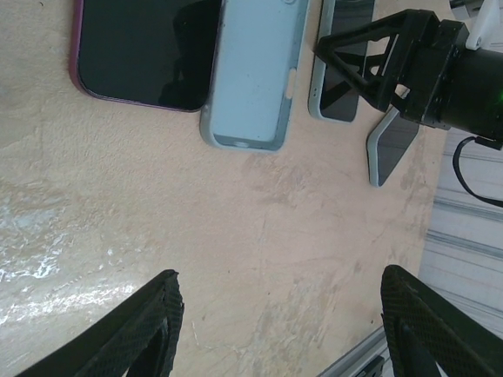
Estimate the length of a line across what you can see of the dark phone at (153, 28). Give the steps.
Real span ≈ 7.1 cm
Endpoints: (75, 18), (215, 37)
Apparent span = √((215 - 75)² + (37 - 18)²) = 141 px
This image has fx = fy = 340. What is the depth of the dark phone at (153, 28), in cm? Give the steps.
Distance from the camera = focal length · real span / apparent span = 340 · 7.1 / 141 = 17.1 cm
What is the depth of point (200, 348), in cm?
23.6
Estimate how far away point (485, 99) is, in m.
0.217
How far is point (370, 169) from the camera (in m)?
0.399
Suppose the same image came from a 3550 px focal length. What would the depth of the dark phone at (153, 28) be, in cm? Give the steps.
Distance from the camera = focal length · real span / apparent span = 3550 · 7.1 / 141 = 178.8 cm
